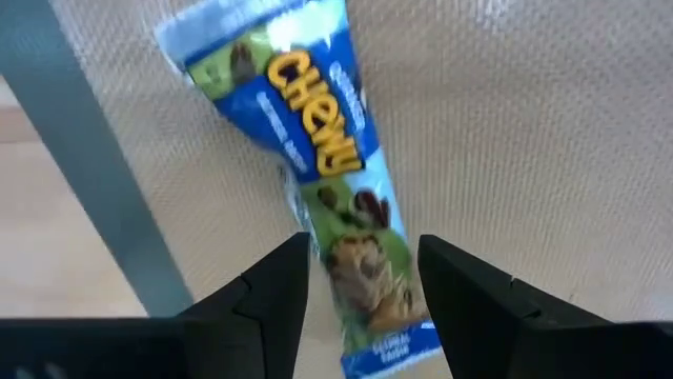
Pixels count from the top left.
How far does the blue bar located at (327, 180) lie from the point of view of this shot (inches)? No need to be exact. approx. 4 inches
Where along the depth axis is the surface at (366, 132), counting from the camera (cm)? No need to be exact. approx. 9 centimeters
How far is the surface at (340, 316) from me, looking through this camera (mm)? approx. 124 millimeters
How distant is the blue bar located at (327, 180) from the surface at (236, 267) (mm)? approx. 71 millimeters
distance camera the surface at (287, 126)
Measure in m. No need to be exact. approx. 0.08 meters
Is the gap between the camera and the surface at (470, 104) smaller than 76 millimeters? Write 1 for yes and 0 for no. 0
